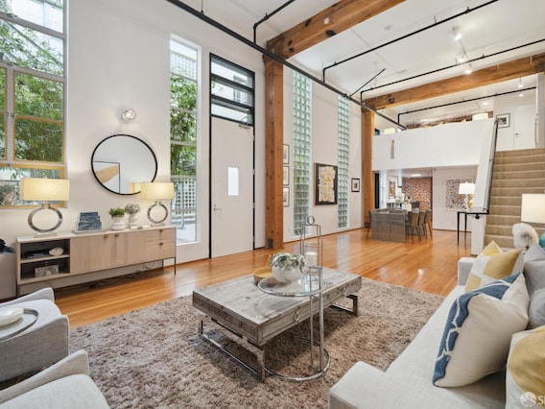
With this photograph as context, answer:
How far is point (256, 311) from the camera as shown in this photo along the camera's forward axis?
200 cm

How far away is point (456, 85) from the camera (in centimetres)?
823

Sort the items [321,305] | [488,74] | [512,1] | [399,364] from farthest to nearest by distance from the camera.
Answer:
[488,74]
[512,1]
[321,305]
[399,364]

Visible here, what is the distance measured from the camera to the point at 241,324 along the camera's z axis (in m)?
1.93

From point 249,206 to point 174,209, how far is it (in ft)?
5.54

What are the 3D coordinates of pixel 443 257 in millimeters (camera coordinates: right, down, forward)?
(3360, 1042, 5360)

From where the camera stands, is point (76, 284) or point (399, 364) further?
point (76, 284)

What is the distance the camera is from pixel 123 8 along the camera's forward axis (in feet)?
13.8

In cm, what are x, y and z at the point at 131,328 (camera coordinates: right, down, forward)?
(-129, 114, 258)

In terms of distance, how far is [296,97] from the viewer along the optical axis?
7.46m

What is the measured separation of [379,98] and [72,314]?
10.2 metres

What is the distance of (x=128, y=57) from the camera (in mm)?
4273

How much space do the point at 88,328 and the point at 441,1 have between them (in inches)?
281

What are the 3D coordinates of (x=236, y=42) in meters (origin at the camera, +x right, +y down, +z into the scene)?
(-0.75, -3.36, 5.77)

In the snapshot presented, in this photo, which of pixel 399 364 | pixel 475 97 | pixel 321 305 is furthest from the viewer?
pixel 475 97

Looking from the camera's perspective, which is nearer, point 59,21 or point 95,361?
point 95,361

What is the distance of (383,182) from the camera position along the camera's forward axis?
11.6m

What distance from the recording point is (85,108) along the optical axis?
391cm

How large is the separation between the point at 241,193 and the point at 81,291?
3.21 metres

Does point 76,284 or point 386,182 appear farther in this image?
point 386,182

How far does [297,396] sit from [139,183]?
3715 millimetres

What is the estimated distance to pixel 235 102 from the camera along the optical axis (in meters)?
5.83

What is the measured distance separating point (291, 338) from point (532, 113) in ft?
37.3
